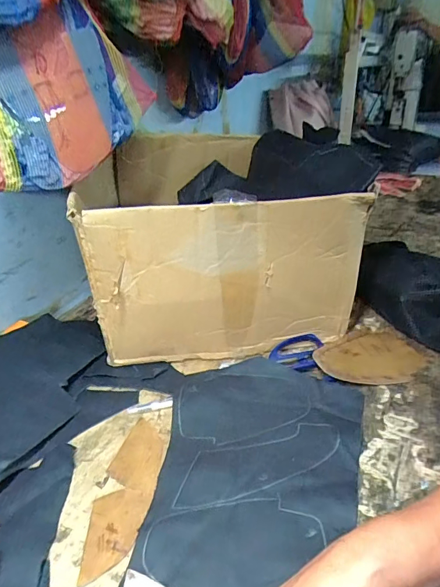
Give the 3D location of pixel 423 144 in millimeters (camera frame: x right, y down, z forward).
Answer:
(662, -486, 1359)

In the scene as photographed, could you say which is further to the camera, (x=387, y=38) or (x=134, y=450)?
(x=387, y=38)

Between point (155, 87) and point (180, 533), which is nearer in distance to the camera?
point (180, 533)

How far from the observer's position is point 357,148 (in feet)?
1.999

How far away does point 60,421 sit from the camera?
1.642 ft

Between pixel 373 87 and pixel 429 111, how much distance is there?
1.216ft

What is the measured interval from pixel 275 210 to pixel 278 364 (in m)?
0.209

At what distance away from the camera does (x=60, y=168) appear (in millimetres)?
458

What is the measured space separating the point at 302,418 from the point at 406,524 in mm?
220

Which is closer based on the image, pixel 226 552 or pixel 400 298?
pixel 226 552

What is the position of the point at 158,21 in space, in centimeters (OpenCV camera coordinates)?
(-8.6, -37.8, 58.2)

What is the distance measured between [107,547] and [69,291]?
45.0 centimetres

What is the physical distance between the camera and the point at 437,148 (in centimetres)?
138.0

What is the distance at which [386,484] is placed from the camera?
42.2 cm

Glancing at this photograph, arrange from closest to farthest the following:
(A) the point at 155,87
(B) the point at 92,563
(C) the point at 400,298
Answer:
1. (B) the point at 92,563
2. (C) the point at 400,298
3. (A) the point at 155,87

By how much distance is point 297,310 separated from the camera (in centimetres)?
56.4

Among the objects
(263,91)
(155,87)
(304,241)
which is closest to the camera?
(304,241)

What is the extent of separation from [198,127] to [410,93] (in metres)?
1.043

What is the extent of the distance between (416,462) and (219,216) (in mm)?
335

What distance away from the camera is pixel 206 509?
40.4 cm

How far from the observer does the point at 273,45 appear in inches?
35.01

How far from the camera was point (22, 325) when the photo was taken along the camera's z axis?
0.624 meters

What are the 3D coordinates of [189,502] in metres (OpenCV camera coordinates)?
(-0.030, 0.205, 0.411)
